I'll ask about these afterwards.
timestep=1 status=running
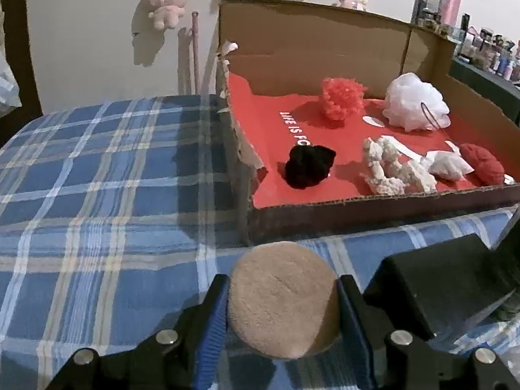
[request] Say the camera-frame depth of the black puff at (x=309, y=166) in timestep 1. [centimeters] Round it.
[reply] 23 centimetres
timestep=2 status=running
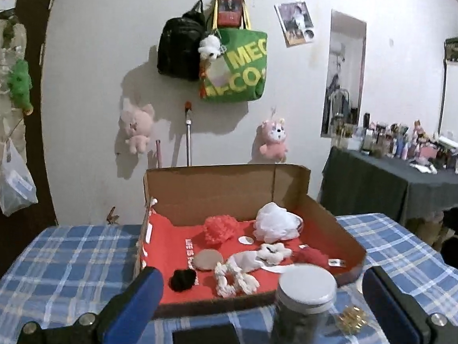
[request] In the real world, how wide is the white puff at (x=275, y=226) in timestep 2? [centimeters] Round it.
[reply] 10 centimetres
